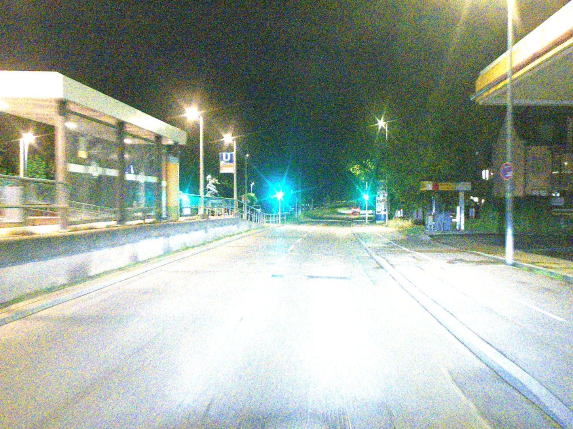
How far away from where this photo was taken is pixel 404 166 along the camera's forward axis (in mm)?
35597

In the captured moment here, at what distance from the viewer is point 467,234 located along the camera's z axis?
33.9 metres

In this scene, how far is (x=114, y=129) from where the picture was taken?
15323 mm

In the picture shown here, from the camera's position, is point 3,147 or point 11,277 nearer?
point 11,277

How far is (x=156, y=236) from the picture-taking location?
17646 mm

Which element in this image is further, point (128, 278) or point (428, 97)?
point (428, 97)

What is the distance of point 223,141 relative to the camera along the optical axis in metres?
71.0

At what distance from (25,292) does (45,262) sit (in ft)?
2.74

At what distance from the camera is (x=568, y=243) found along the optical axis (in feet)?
80.6

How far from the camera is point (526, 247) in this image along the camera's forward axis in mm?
23016

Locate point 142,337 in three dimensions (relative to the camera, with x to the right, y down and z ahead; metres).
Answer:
(-1.70, 1.38, 7.68)

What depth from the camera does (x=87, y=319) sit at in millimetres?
8974

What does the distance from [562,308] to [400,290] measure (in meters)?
3.86

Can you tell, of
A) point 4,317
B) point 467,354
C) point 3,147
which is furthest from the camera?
point 3,147

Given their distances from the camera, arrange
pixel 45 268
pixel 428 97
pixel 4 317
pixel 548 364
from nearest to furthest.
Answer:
pixel 548 364, pixel 4 317, pixel 45 268, pixel 428 97

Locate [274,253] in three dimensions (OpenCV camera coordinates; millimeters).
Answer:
(-421, 1273, 21853)

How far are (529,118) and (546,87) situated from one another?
42.2 meters

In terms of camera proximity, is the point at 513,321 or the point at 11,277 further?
the point at 11,277

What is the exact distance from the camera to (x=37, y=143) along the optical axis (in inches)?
1963

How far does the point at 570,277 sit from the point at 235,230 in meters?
22.3

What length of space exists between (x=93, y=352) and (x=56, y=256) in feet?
15.7

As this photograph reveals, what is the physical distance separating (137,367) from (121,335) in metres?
1.58

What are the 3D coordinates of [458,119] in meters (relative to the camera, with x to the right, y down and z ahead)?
(9.60, -5.10, 35.13)
